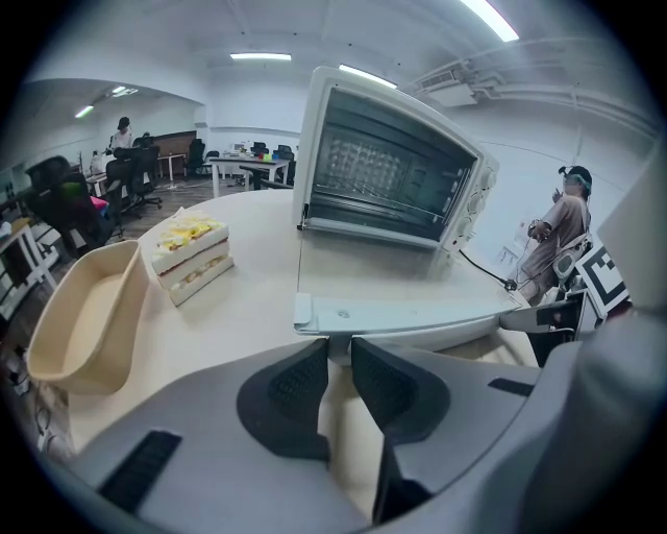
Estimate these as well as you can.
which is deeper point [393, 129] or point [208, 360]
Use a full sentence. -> Out of point [393, 129] and point [208, 360], the one further from the camera is point [393, 129].
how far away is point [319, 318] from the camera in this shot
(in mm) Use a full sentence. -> The z-distance from the camera to point [319, 318] is 107 millimetres.
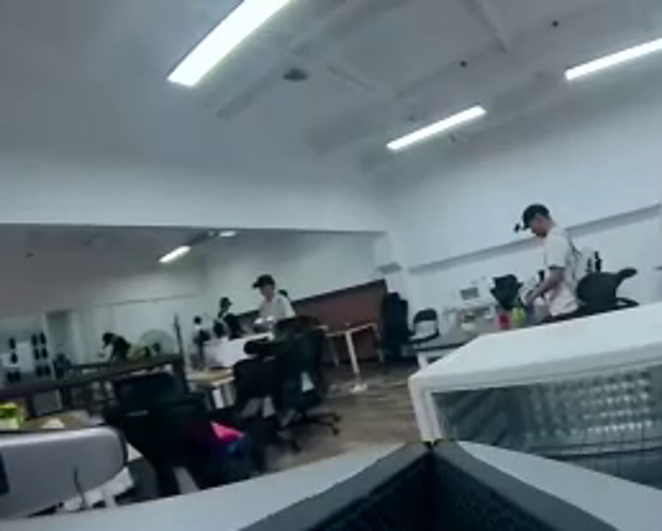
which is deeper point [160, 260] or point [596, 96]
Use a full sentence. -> Out of point [160, 260] and point [596, 96], the one further from the camera is point [160, 260].
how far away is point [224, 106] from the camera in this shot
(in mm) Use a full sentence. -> The z-distance from the camera to point [224, 106] is 3882 millimetres.
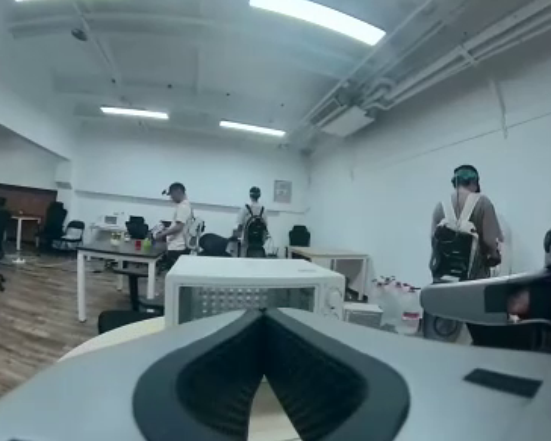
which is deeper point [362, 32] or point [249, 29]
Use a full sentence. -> Out of point [362, 32] and point [249, 29], the one further from the camera is point [249, 29].
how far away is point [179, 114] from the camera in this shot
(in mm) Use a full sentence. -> The z-distance from the camera to point [179, 114] is 4167 millimetres.
